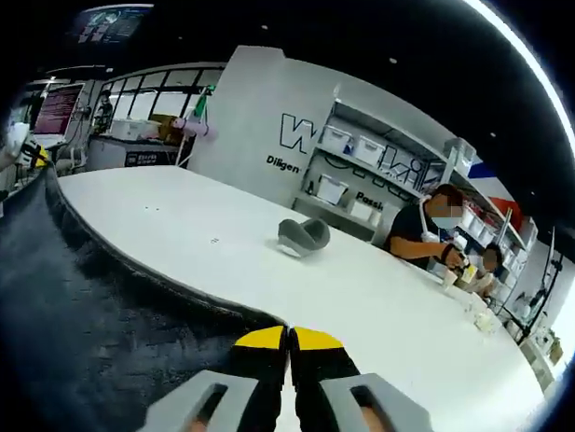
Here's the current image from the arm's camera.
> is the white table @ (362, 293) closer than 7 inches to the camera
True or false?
False
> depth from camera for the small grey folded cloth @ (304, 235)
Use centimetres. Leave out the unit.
48.0
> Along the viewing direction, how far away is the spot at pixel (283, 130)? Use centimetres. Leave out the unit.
247.1
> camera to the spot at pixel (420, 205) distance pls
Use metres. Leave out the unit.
1.019
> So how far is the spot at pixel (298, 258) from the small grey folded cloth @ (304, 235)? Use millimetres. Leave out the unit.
64
